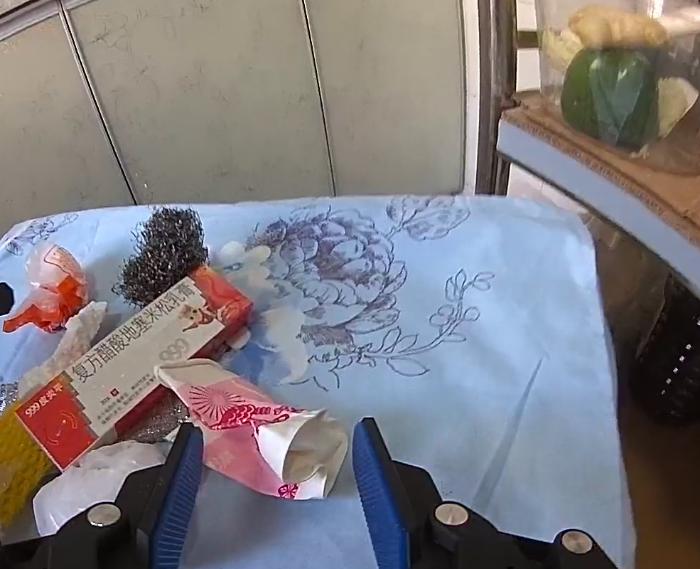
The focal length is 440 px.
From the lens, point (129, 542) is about 0.062 meters away.
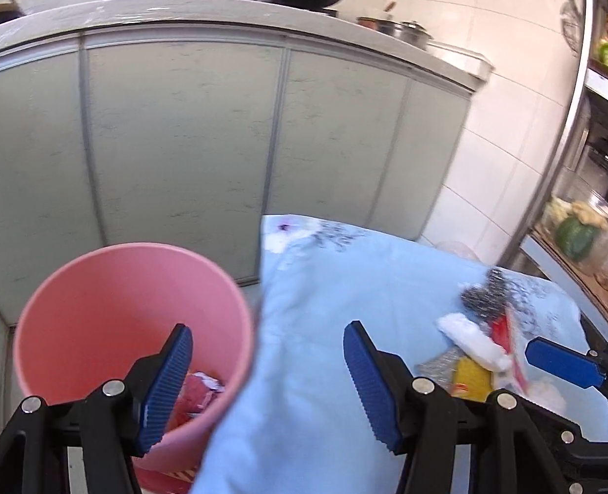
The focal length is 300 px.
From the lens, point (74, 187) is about 0.465 meters away.
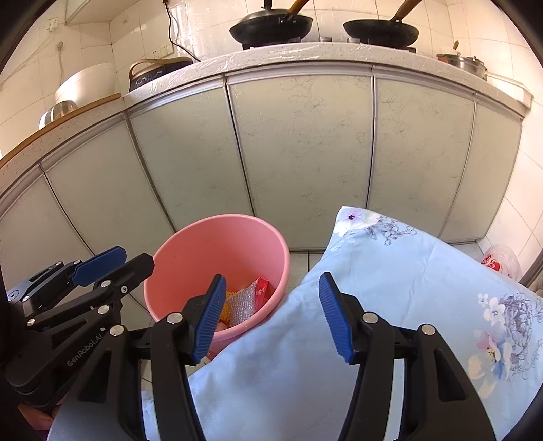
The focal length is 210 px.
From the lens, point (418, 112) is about 0.427 meters away.
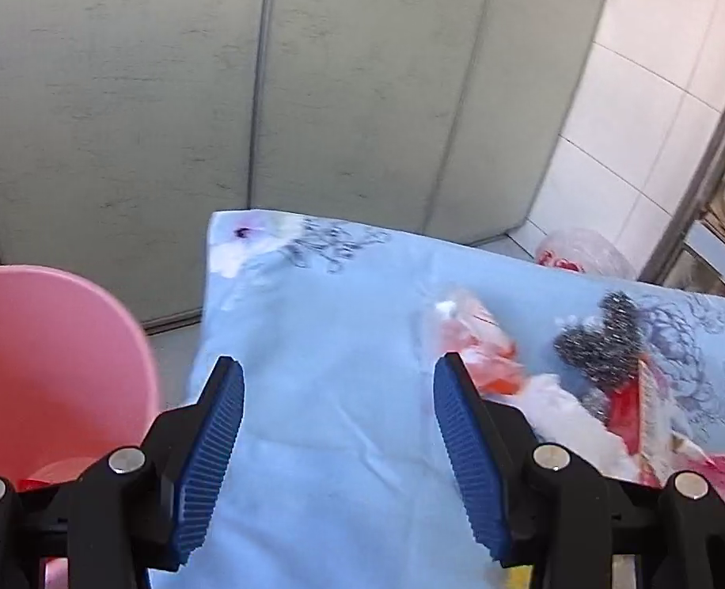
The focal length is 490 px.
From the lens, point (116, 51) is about 0.470 meters away.
